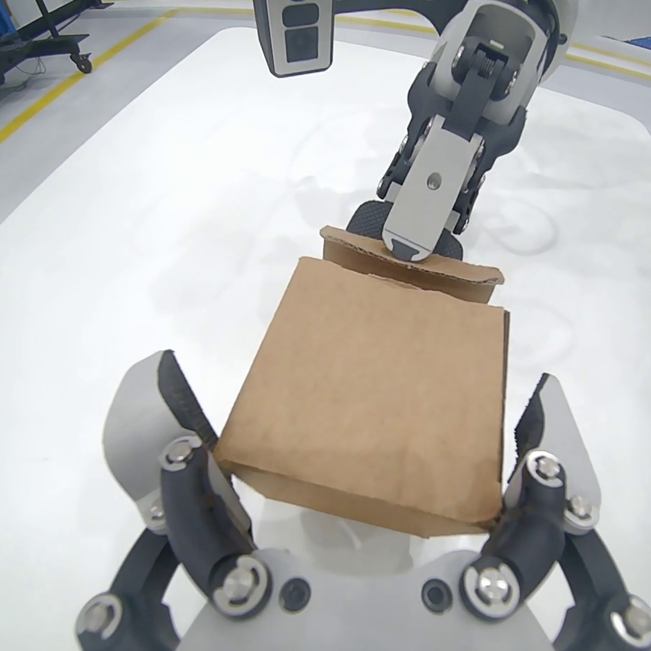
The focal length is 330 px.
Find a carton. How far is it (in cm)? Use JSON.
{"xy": [378, 406], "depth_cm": 9.9}
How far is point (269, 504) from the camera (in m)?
0.156
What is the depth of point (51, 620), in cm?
11.9
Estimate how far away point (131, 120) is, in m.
0.298
